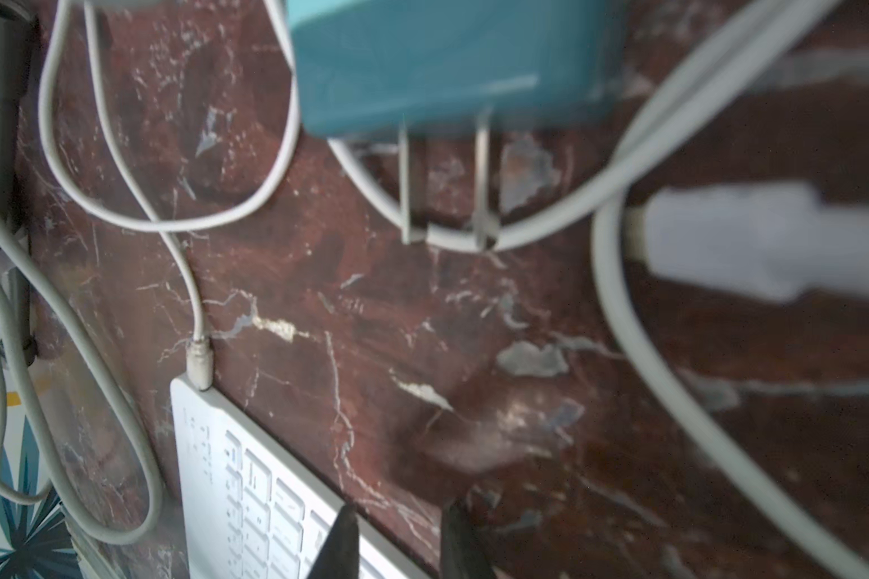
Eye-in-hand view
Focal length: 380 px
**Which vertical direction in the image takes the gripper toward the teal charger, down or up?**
Up.

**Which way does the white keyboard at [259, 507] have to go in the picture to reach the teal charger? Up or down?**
Up.

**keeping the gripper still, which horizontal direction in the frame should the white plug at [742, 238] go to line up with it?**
Left.

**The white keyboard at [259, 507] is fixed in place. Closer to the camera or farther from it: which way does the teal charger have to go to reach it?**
Farther.

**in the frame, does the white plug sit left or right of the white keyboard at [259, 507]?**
Right.

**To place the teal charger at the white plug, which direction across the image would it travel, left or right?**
Right.

